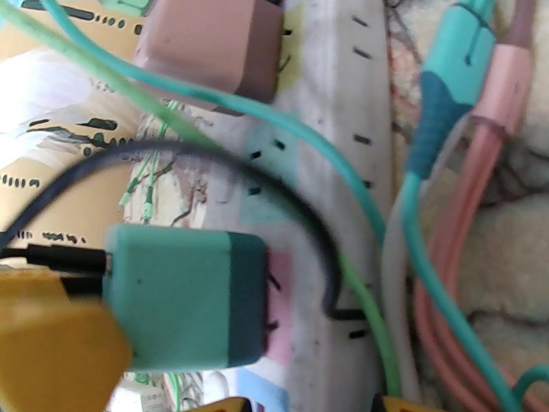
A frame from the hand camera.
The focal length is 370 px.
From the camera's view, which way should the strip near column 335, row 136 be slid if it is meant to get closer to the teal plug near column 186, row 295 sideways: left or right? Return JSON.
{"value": "left"}
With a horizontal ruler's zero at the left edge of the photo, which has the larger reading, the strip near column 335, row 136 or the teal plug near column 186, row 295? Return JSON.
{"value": "the strip"}
